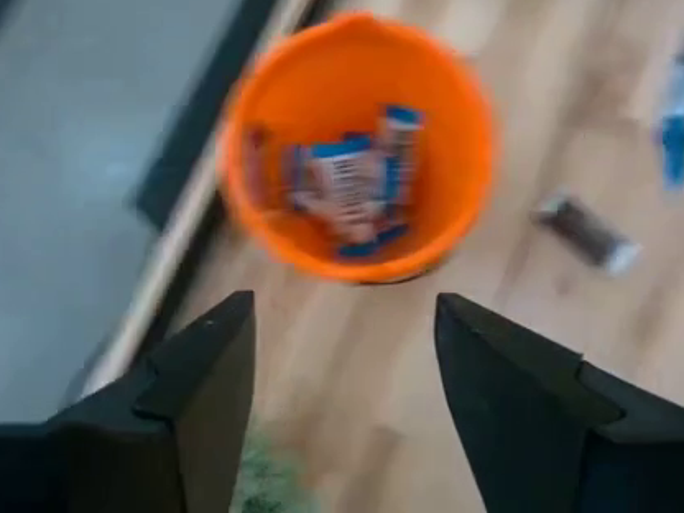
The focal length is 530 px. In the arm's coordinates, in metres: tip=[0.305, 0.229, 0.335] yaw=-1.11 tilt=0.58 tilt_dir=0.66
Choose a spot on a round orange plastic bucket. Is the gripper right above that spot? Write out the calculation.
Round orange plastic bucket: pixel (357, 63)
Spot straight below the gripper: (366, 336)
Error right in the picture: about -0.001 m
Error up in the picture: about 0.187 m
Picture right, in the arm's axes = (cos(yaw), sin(yaw)) = (cos(-1.11), sin(-1.11)) = (0.445, -0.896)
Picture up, in the arm's axes = (-sin(yaw), cos(yaw)) = (0.896, 0.445)
Move = error right * picture right + error up * picture up = -0.001 * (0.445, -0.896) + 0.187 * (0.896, 0.445) = (0.167, 0.084) m
New position = tip + move = (0.305, 0.229) + (0.167, 0.084) = (0.472, 0.313) m
Distance to move = sqrt(0.167^2 + 0.084^2) = 0.187 m
Lined up (within 0.02 m)? 0.187 >= 0.02, so no
